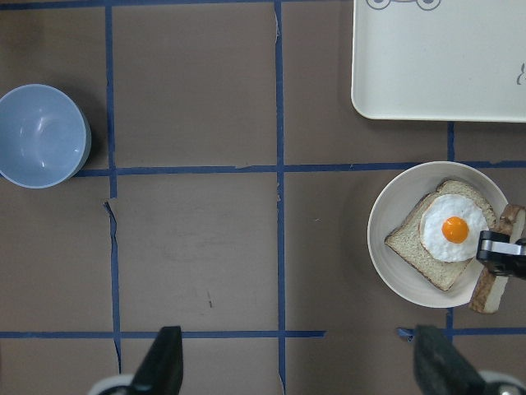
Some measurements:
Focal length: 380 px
Query: x, y, z in cm of the egg-topped slice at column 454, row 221 relative to the camera (x right, y down, z forward)?
Result: (25.1, 3.0, 50.7)
Query: What are the components, in cm, of the vector that starts at the fingertips and ends at the bread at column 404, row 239? Use camera axes x right, y down, z forward.
Result: (17.8, -0.3, 36.0)
